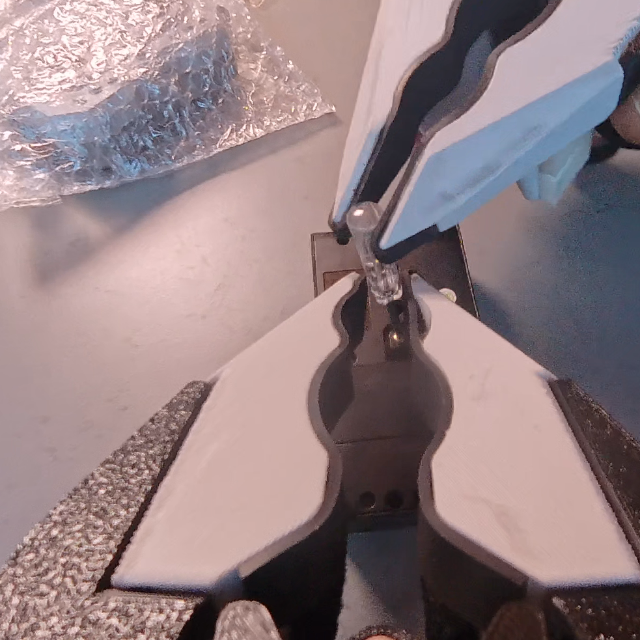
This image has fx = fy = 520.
What's the distance to the spot at pixel column 171, row 95 from the camera position (metres)? Just the number. 0.245
closer one? the spot at pixel column 605, row 295 / the spot at pixel column 64, row 591 spot at pixel column 64, row 591
how far away is the spot at pixel column 566, row 538 from the camera in this shot
(in metres) Just the number. 0.064
the camera and the spot at pixel column 362, row 495 less than 0.3 m apart? Yes.
Say the depth of the spot at pixel column 94, row 122. (in metres) Just the number. 0.232
